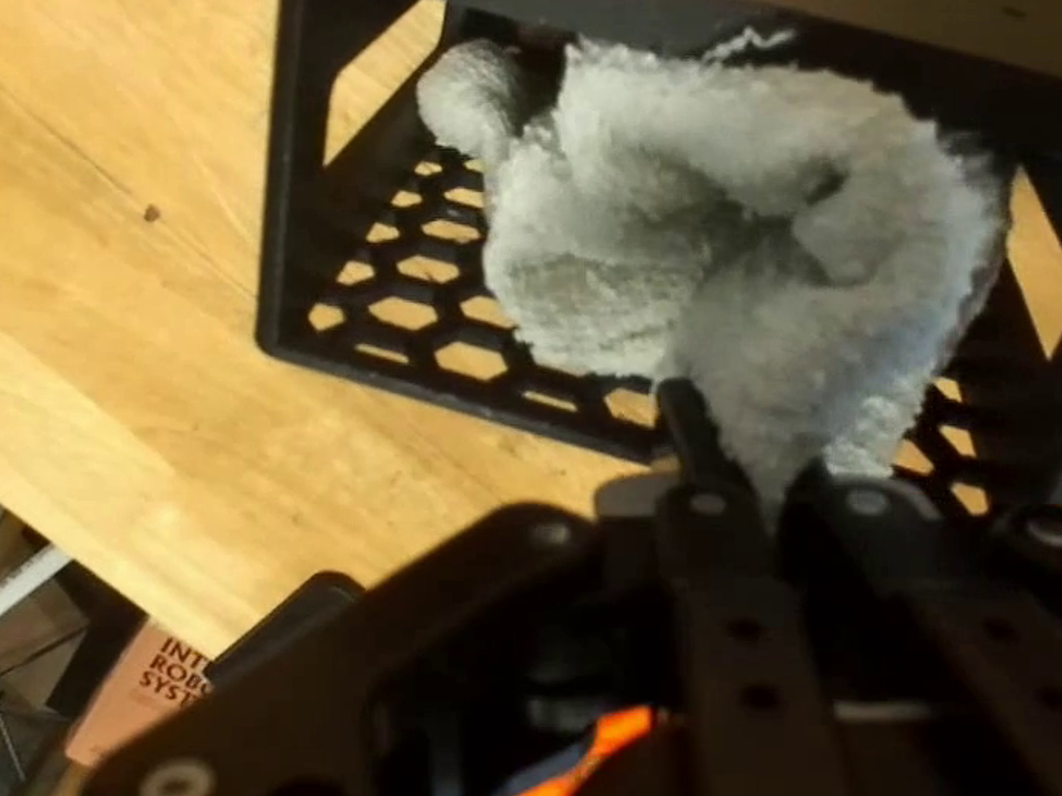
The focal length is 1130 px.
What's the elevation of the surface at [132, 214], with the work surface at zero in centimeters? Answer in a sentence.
Relative to the work surface, the height of the surface at [132, 214] is 0.0 cm.
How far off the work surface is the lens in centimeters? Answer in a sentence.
The camera is 28.4 cm above the work surface.
